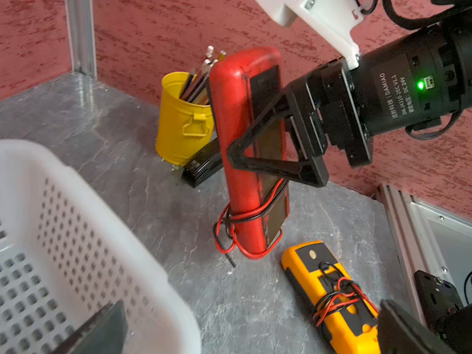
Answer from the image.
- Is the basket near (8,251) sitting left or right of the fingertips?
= left
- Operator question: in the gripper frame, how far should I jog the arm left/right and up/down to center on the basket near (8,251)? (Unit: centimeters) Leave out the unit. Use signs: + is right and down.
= -24.8, 10.6
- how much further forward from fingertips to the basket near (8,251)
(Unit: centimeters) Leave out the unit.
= 14.0
